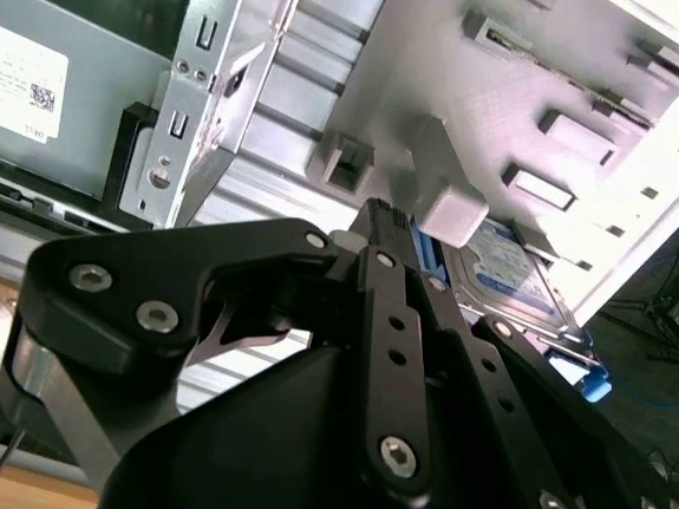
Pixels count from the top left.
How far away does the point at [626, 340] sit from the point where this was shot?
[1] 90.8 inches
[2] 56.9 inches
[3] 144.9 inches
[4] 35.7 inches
2
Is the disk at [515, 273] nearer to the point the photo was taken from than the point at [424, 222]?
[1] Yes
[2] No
2
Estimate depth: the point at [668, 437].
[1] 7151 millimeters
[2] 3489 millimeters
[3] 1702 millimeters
3
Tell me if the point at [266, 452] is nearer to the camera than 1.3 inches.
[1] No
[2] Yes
1
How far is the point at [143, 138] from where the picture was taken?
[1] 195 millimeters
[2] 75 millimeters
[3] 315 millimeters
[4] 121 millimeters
1
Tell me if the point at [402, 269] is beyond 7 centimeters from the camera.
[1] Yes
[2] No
1
